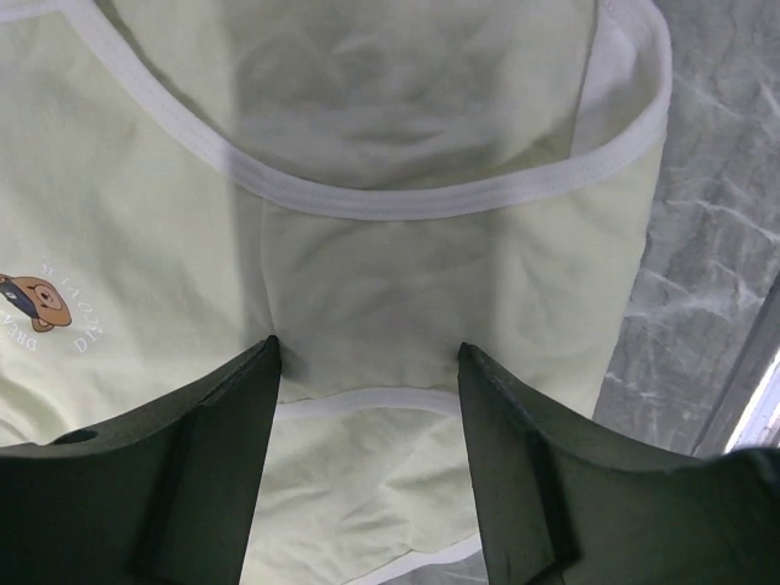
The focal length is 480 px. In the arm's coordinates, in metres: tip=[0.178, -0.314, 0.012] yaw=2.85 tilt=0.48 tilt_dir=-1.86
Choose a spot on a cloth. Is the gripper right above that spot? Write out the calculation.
Cloth: pixel (380, 185)
Spot straight below the gripper: (369, 352)
Gap right in the image ≈ 0.003 m
Gap up in the image ≈ 0.052 m
Image right, in the arm's axes = (cos(yaw), sin(yaw)) = (cos(2.85), sin(2.85)) = (-0.958, 0.287)
Image up, in the arm's axes = (-sin(yaw), cos(yaw)) = (-0.287, -0.958)
Move = gap right · image right + gap up · image up = 0.003 · (-0.958, 0.287) + 0.052 · (-0.287, -0.958) = (-0.018, -0.049) m
Target = tip + move = (0.178, -0.314) + (-0.018, -0.049) = (0.160, -0.363) m
Distance to move = √((-0.018)² + (-0.049)²) = 0.052 m
Lined up (within 0.02 m)? 0.052 ≥ 0.02, so no
